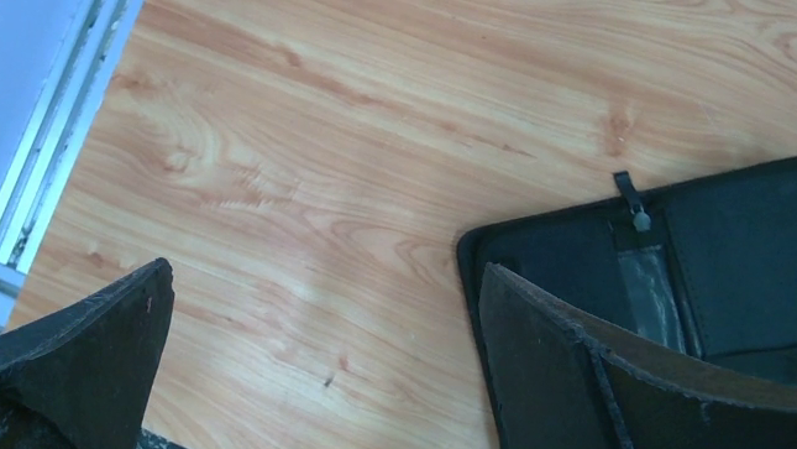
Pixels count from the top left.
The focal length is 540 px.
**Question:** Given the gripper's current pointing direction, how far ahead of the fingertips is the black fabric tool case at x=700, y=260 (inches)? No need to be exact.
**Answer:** 3 inches

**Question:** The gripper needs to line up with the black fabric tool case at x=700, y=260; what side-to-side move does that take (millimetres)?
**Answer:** 212 millimetres to the right

